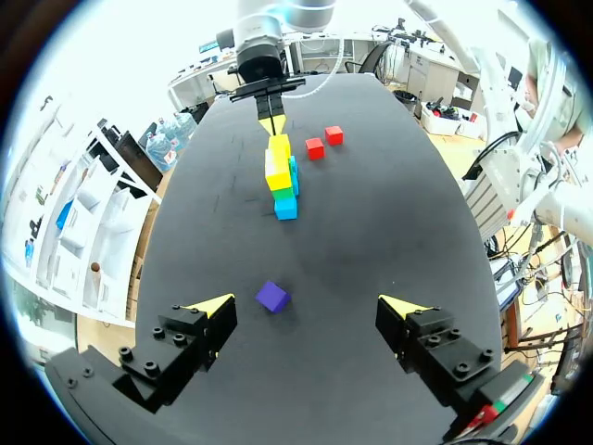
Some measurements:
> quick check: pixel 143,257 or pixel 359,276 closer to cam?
pixel 359,276
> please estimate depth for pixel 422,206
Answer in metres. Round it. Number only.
0.30
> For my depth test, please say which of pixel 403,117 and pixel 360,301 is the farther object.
pixel 403,117
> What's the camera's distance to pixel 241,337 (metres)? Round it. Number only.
0.24
